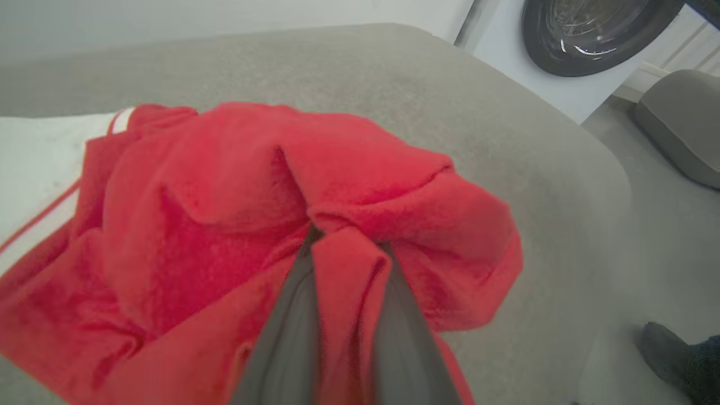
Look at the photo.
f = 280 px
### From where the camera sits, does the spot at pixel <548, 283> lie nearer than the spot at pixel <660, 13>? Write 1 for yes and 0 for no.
1

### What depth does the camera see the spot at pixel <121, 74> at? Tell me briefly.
9.5 inches, roughly.

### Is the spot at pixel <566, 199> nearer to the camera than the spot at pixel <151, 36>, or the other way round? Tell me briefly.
Closer: the spot at pixel <566, 199>

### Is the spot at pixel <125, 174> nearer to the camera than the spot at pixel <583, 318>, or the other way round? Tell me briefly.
Going with the spot at pixel <125, 174>.

